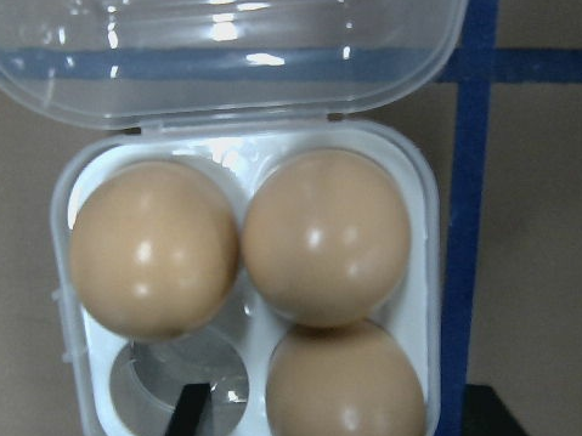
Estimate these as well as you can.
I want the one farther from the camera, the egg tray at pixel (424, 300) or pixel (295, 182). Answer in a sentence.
The egg tray at pixel (424, 300) is farther.
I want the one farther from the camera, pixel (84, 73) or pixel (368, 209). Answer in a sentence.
Pixel (84, 73) is farther.
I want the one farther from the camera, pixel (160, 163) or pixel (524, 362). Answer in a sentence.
Pixel (524, 362) is farther.
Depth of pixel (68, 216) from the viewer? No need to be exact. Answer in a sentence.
I'd say 15 cm.
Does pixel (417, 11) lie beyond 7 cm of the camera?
Yep
